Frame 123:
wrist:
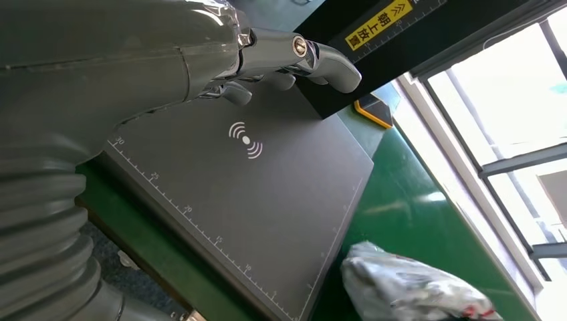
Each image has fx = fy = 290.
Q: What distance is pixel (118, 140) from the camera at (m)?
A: The camera is 0.273 m from pixel (118, 140).
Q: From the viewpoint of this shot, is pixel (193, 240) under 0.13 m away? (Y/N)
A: N
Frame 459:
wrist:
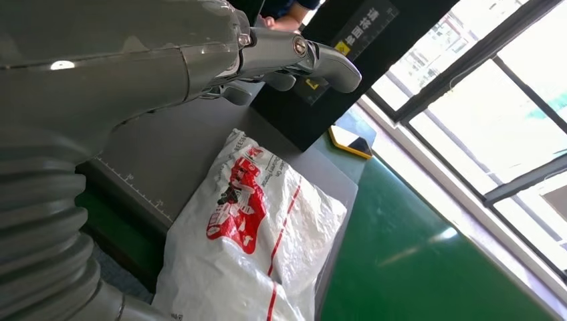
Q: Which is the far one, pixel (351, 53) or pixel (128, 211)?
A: The more distant is pixel (351, 53).
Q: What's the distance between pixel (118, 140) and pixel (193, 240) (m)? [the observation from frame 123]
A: Best guess: 0.121 m.
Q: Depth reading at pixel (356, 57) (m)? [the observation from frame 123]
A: Roughly 0.413 m from the viewpoint.
